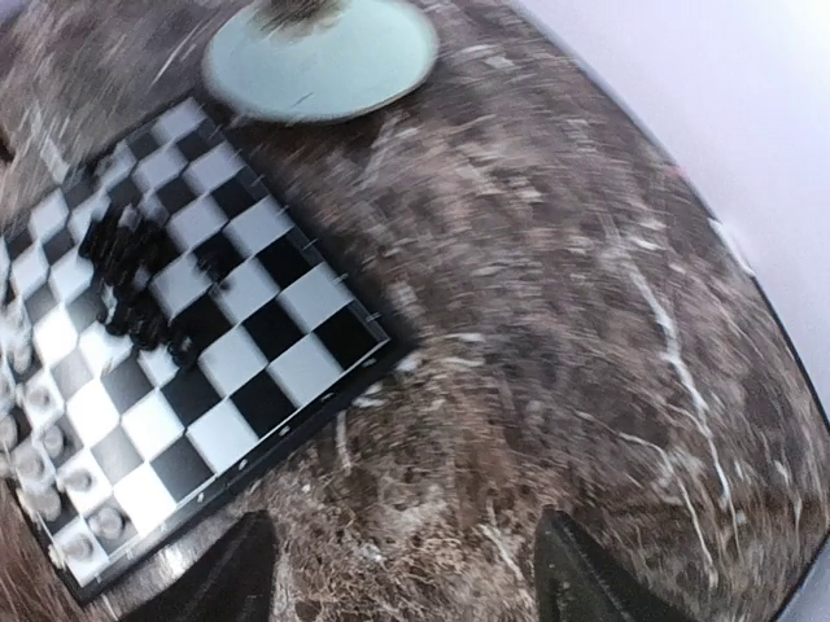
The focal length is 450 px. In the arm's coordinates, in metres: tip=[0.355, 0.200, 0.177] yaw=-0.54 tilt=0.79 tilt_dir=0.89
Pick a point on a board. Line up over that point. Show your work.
Board: pixel (127, 441)
Where the gripper would land: (367, 489)
Error right in the image ≈ -0.147 m
Error up in the image ≈ 0.019 m
Image right, in the arm's axes = (cos(yaw), sin(yaw)) = (cos(-0.54), sin(-0.54)) = (0.858, -0.514)
Image up, in the arm's axes = (-sin(yaw), cos(yaw)) = (0.514, 0.858)
Move = error right * image right + error up * image up = -0.147 * (0.858, -0.514) + 0.019 * (0.514, 0.858) = (-0.116, 0.092) m
Target = tip + move = (0.355, 0.200) + (-0.116, 0.092) = (0.239, 0.292) m
Length of the move = sqrt((-0.116)^2 + 0.092^2) = 0.148 m
Lined up already (within 0.02 m)? 0.148 >= 0.02, so no
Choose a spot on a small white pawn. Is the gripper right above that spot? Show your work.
Small white pawn: pixel (108, 524)
Where the gripper would land: (367, 489)
Error right in the image ≈ -0.155 m
Error up in the image ≈ -0.033 m
Image right, in the arm's axes = (cos(yaw), sin(yaw)) = (cos(-0.54), sin(-0.54)) = (0.858, -0.514)
Image up, in the arm's axes = (-sin(yaw), cos(yaw)) = (0.514, 0.858)
Move = error right * image right + error up * image up = -0.155 * (0.858, -0.514) + (-0.033) * (0.514, 0.858) = (-0.150, 0.051) m
Target = tip + move = (0.355, 0.200) + (-0.150, 0.051) = (0.205, 0.251) m
Length of the move = sqrt((-0.150)^2 + 0.051^2) = 0.158 m
Lined up (within 0.02 m)? 0.158 >= 0.02, so no
